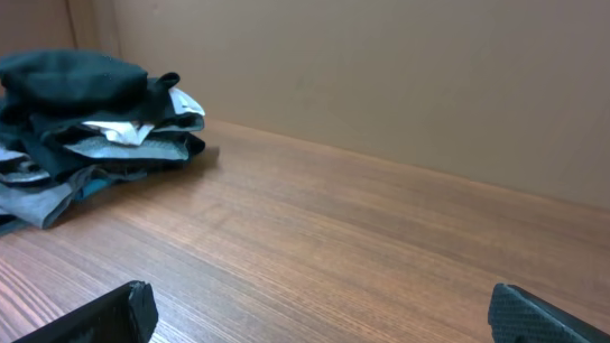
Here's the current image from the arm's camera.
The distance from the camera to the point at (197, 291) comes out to 36.2 cm.
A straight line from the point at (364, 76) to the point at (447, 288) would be 39.1 cm long.
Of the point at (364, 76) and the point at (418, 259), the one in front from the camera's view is the point at (418, 259).
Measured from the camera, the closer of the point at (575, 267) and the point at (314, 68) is the point at (575, 267).
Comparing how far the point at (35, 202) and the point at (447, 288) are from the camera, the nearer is the point at (447, 288).
